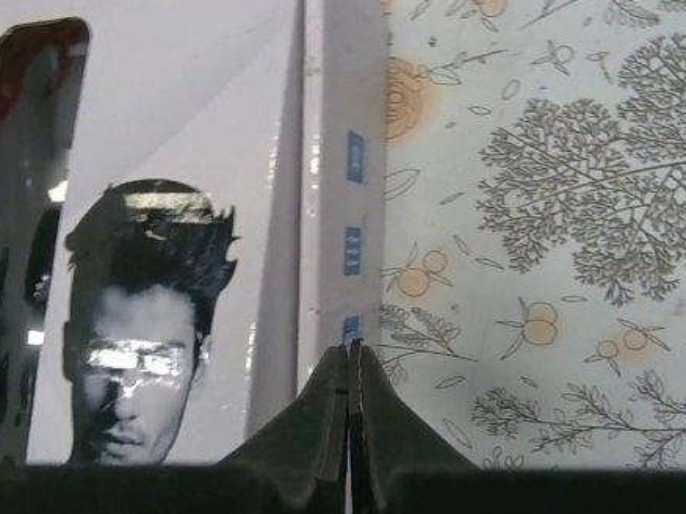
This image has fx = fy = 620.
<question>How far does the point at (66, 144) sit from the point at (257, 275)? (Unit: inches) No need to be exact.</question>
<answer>3 inches</answer>
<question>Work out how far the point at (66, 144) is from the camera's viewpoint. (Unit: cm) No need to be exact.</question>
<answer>19 centimetres</answer>
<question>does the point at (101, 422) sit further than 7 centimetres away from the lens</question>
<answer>Yep</answer>
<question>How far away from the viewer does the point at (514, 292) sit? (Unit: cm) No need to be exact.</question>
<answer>21 centimetres</answer>
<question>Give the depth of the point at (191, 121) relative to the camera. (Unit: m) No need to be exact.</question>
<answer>0.18 metres</answer>
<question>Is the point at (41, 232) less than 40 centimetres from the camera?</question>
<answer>Yep</answer>
